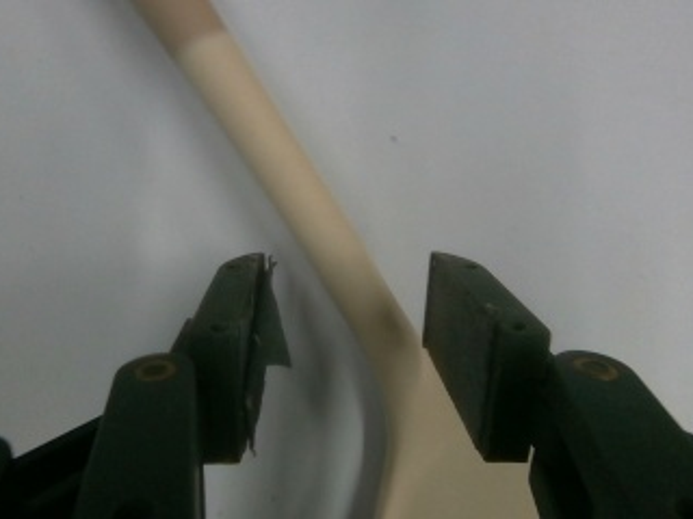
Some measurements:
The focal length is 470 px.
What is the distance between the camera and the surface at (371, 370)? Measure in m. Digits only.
0.119

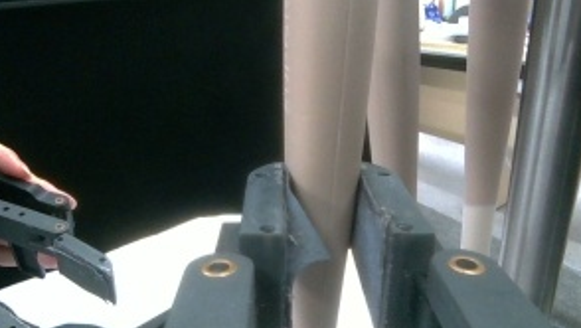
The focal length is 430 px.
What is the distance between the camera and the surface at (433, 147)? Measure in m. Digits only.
2.575

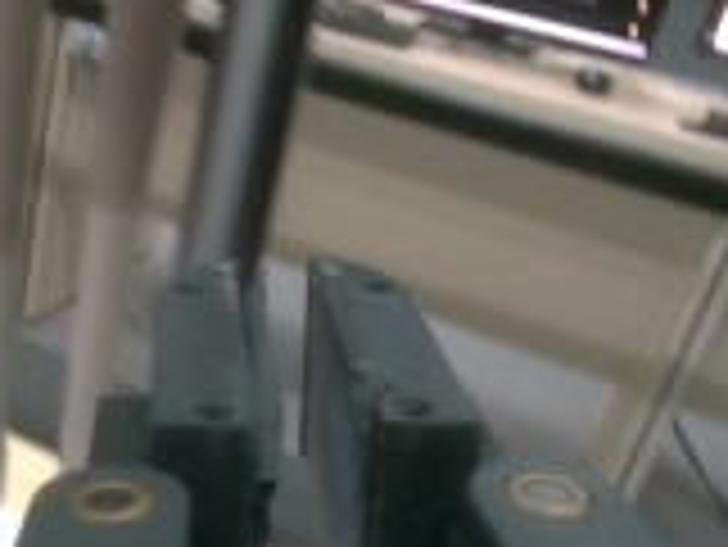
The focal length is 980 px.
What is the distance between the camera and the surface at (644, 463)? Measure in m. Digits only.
1.731

